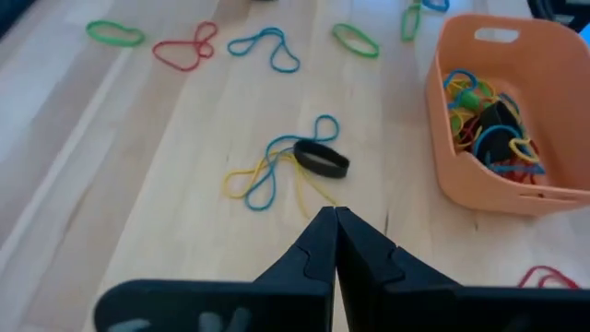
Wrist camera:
the spot at pixel column 294, row 221 / the bin seen at column 461, row 175 distance (inches):
6.0
the bin seen at column 461, row 175 camera distance (inches):
10.1
the spot at pixel column 184, row 240 range from camera (inches):
10.4
